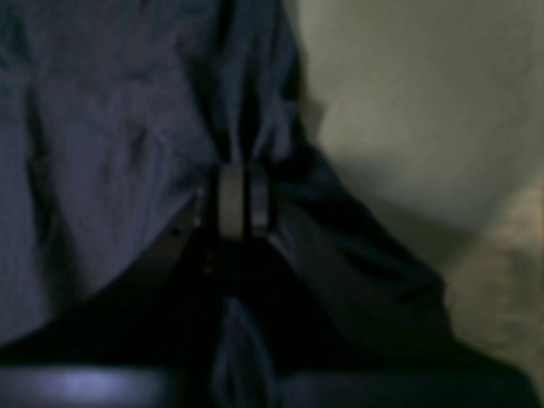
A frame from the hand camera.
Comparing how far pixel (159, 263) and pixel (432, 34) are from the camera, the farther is pixel (432, 34).
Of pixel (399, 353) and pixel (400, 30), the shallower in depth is pixel (399, 353).
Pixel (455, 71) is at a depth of 0.114 metres.
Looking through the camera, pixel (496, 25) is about 0.113 metres away.
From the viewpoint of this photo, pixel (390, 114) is 0.117 metres away.
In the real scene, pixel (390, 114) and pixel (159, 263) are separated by 0.095 metres, point to point.
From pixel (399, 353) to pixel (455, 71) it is 0.104 metres.
